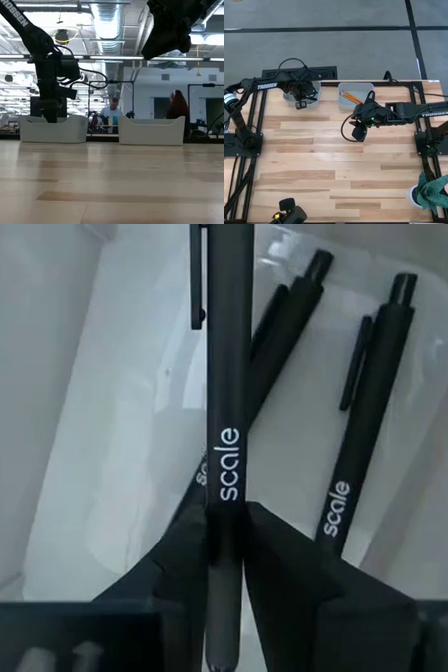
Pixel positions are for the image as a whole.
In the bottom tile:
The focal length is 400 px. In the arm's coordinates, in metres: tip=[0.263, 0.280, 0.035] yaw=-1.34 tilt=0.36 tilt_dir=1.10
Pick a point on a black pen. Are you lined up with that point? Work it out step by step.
Black pen: at (228, 411)
Going straight down, the gripper lands at: (222, 522)
Offset right in the picture ≈ 0.004 m
Offset up in the picture ≈ 0.031 m
Picture right, in the arm's axes = (cos(yaw), sin(yaw)) = (cos(-1.34), sin(-1.34)) = (0.229, -0.973)
Picture up, in the arm's axes = (-sin(yaw), cos(yaw)) = (0.973, 0.229)
Move = offset right × picture right + offset up × picture up = 0.004 × (0.229, -0.973) + 0.031 × (0.973, 0.229) = (0.031, 0.003) m
Goal = tip + move = (0.263, 0.280) + (0.031, 0.003) = (0.294, 0.283) m
Length of the move = √(0.031² + 0.003²) = 0.031 m
Lined up (within 0.02 m)? 0.031 ≥ 0.02, so no
